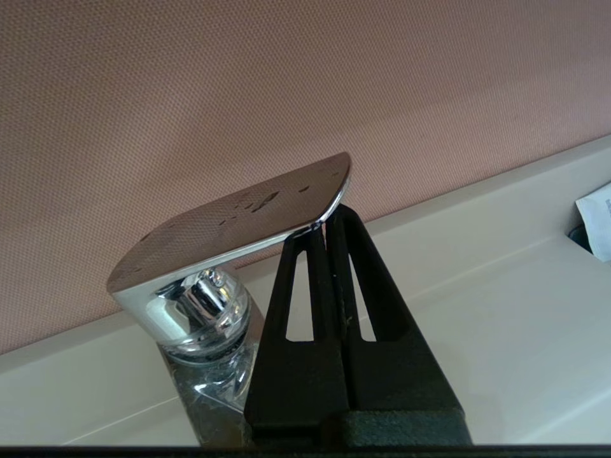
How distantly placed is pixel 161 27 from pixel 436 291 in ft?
0.901

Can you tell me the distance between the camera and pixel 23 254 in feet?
0.703

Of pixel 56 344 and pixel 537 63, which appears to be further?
pixel 537 63

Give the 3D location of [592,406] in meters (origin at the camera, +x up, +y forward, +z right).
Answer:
(-0.118, 0.284, 0.190)

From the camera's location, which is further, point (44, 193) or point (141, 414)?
point (141, 414)

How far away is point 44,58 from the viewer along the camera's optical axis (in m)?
0.172

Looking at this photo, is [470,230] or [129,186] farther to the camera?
[470,230]

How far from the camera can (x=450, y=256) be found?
1.104ft

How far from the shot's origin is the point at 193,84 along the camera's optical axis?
0.206 m

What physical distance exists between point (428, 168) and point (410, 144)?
0.093ft

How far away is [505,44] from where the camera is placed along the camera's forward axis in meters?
0.281

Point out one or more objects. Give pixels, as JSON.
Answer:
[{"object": "chrome faucet handle", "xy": [240, 210]}]

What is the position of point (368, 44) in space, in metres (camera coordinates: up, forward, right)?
(0.104, 0.237, 0.035)

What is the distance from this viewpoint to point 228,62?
0.684ft

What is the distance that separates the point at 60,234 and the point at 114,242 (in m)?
0.028

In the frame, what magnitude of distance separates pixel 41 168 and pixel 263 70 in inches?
4.78

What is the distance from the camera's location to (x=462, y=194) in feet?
1.051

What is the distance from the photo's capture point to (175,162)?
225mm
